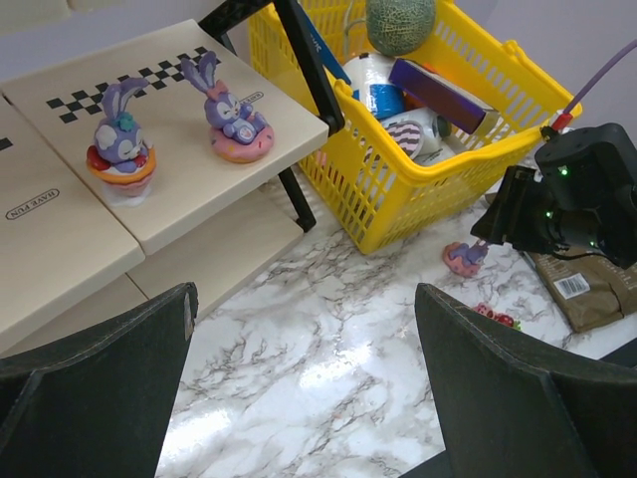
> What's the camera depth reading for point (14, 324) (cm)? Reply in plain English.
As far as I can tell, point (14, 324) is 26.4 centimeters from the camera.
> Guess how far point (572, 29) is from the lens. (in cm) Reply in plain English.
The depth of point (572, 29) is 75.7 centimeters.
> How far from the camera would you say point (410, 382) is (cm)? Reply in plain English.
Point (410, 382) lies at roughly 52.8 centimeters from the camera.
